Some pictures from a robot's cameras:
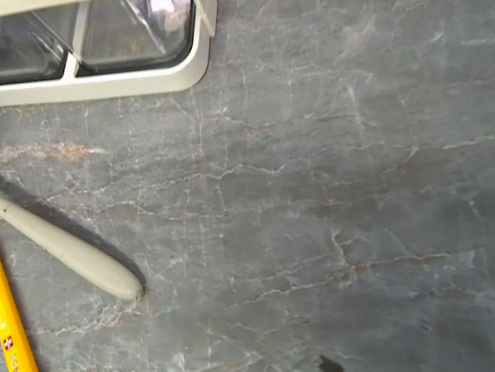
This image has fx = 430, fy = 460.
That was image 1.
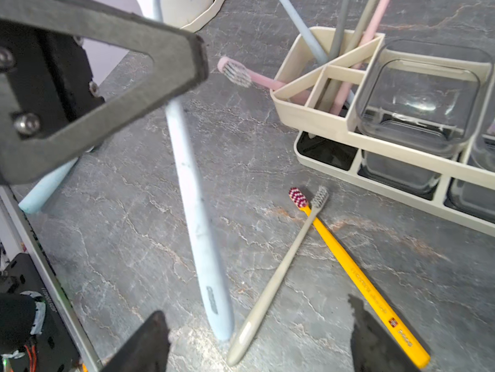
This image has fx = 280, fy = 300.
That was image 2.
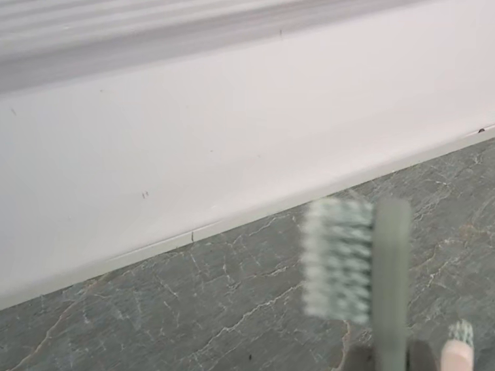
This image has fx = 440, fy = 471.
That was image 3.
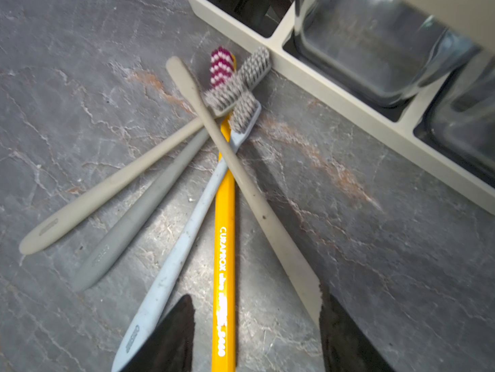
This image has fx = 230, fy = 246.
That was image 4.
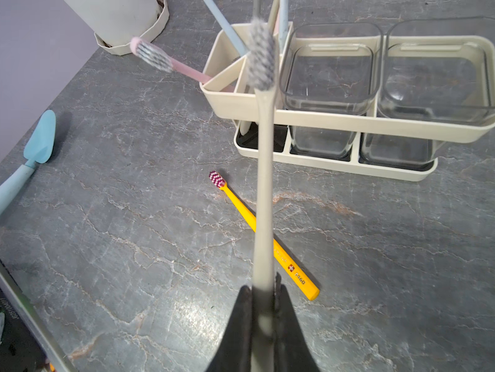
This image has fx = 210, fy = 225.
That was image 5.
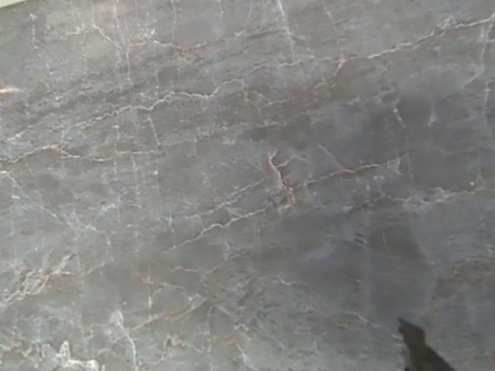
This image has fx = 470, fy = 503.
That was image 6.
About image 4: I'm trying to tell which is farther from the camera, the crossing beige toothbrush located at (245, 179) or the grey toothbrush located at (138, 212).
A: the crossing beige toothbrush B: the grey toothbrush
B
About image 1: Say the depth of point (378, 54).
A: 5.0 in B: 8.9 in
B
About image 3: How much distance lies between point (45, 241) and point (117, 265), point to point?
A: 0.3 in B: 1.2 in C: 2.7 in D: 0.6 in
C
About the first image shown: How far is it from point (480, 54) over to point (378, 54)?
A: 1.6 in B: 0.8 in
A
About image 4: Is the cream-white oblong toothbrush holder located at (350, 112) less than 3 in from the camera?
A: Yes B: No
B
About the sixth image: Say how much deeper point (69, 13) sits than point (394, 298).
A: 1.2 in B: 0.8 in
A
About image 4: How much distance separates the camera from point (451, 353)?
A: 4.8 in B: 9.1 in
A
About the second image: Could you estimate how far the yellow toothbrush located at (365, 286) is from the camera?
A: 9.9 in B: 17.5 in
A
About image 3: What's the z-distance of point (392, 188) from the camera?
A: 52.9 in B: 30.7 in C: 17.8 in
C
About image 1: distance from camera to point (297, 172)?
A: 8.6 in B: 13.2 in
A
